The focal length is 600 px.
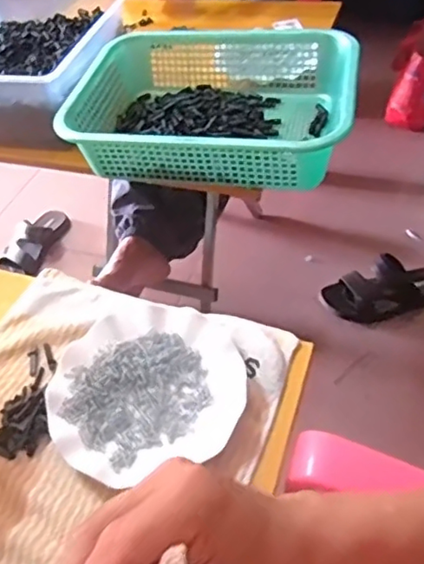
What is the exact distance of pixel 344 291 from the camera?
1206 mm

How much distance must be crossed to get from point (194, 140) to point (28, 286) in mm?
268

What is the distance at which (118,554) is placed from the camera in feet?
0.91

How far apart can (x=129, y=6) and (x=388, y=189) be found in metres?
0.76

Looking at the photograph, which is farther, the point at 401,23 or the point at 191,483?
the point at 401,23

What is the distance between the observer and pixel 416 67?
1.46 metres

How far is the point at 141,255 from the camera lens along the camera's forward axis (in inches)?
43.32

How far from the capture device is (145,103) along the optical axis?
3.015 feet

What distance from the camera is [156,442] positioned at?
1.817 feet

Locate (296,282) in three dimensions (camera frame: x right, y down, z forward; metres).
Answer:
(0.166, -0.002, 1.211)

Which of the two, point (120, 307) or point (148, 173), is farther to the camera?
point (148, 173)

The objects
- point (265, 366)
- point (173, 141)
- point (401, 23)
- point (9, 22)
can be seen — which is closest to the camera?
point (265, 366)

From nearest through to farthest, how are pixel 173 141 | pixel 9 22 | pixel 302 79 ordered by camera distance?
pixel 173 141 → pixel 302 79 → pixel 9 22

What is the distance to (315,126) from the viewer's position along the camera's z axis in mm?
881

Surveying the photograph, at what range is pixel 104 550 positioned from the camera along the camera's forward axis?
28.0 centimetres

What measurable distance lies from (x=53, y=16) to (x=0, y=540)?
85.6 centimetres

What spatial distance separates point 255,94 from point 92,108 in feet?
0.86

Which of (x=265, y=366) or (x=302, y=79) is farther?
(x=302, y=79)

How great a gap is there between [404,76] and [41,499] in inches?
54.16

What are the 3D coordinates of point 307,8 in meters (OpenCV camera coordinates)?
(0.187, -0.534, 1.117)

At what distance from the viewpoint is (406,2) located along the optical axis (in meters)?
1.73

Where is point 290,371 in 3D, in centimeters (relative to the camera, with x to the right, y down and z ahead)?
(7.3, 8.3, 59.0)

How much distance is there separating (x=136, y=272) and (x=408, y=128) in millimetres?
955
